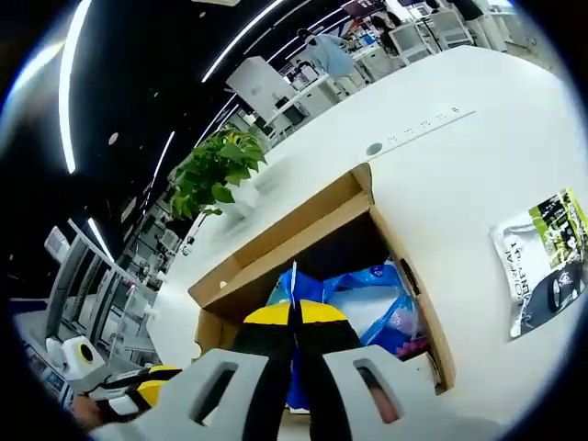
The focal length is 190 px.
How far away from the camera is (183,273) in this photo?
0.863 m

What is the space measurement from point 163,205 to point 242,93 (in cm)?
435.8

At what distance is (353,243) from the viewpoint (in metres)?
0.176

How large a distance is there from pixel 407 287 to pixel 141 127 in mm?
4696

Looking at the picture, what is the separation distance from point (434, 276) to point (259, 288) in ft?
0.657

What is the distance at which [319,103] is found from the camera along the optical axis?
8.603 ft

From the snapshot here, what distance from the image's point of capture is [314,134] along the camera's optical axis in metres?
0.708

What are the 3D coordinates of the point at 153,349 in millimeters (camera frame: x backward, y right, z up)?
(-598, -706, -663)

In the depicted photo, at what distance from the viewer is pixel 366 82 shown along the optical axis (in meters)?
2.058

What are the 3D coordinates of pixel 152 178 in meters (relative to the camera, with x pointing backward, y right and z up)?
(-4.937, -4.579, 1.247)

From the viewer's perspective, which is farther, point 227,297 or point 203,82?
point 203,82

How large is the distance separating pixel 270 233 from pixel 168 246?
5169 mm

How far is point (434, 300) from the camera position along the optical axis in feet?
0.458

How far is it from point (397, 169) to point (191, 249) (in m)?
1.112

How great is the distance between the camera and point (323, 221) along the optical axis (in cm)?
27.1

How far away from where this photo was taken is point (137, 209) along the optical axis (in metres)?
4.773

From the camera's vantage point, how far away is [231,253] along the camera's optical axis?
55.6 cm

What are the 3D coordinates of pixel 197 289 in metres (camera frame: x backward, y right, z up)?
(-0.281, -0.163, -0.122)

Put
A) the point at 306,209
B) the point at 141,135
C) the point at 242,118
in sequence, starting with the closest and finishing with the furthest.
the point at 306,209 < the point at 141,135 < the point at 242,118

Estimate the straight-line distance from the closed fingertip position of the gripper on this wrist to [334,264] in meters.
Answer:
0.069

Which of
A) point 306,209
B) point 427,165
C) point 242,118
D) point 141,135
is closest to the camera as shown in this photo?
point 427,165

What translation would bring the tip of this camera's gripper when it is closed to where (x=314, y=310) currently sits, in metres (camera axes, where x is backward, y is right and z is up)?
(0.030, 0.000, 0.004)

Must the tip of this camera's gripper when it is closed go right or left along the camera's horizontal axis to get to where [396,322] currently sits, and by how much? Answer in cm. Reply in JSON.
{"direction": "right", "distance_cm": 6.3}

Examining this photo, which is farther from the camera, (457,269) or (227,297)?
(227,297)

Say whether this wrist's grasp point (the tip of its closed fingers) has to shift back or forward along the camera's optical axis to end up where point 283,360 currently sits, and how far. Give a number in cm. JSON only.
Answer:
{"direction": "back", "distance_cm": 6.9}

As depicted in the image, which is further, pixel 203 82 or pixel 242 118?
pixel 242 118

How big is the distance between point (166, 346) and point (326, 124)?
3.531 feet
